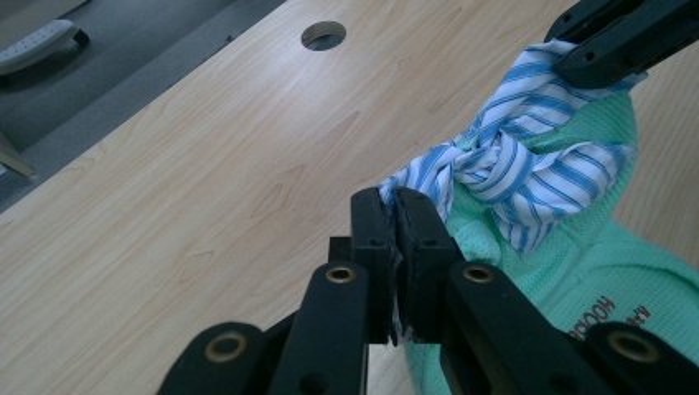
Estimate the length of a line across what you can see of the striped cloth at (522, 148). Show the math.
Real size ≈ 4.6 cm
Edges: (484, 107), (579, 210)
Size in the image = √((579 − 484)² + (210 − 107)²) = 140 px
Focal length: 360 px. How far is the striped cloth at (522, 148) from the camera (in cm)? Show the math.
Depth = focal length × real size / size in the image = 360 × 4.6 / 140 = 11.8 cm
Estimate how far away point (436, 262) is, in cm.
7.4
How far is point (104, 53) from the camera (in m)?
1.350
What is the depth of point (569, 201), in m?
0.114
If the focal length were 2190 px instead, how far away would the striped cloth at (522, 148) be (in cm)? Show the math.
Depth = focal length × real size / size in the image = 2190 × 4.6 / 140 = 72.0 cm
